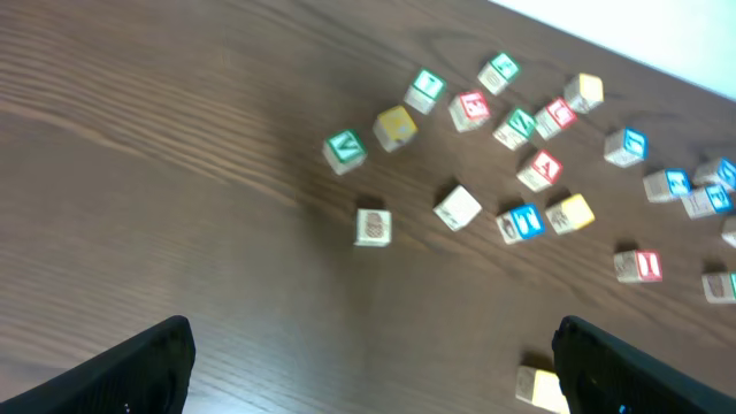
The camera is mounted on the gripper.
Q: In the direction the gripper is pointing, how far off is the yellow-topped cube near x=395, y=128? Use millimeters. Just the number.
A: 309
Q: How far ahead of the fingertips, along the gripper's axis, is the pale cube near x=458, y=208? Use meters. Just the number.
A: 0.26
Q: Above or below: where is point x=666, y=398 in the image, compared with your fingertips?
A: below
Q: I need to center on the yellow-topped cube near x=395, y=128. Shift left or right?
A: right
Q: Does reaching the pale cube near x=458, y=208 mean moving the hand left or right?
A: right
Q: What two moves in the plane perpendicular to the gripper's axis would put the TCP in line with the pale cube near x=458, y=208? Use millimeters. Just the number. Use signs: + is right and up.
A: [87, -93]
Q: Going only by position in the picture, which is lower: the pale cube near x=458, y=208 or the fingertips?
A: the fingertips
